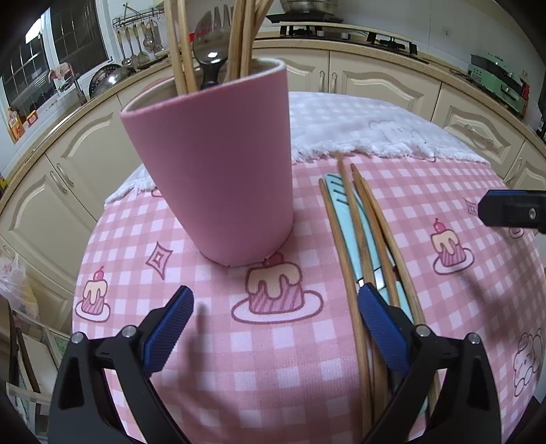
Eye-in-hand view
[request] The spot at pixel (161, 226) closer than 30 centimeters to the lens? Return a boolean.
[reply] true
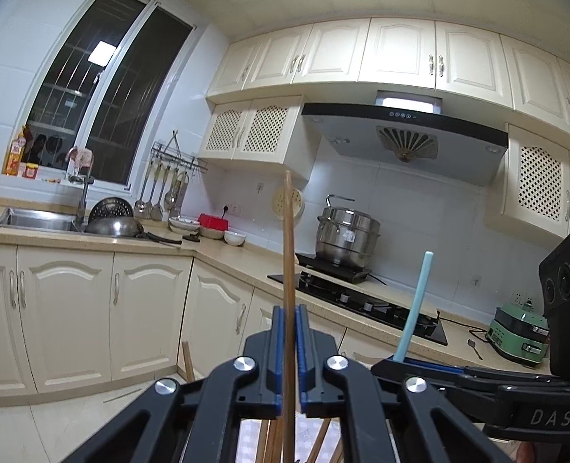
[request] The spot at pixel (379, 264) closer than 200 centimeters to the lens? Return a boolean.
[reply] true
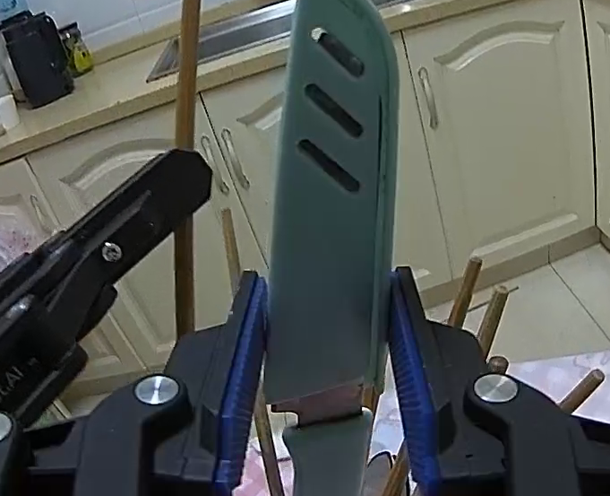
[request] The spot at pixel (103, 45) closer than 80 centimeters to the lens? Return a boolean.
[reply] false
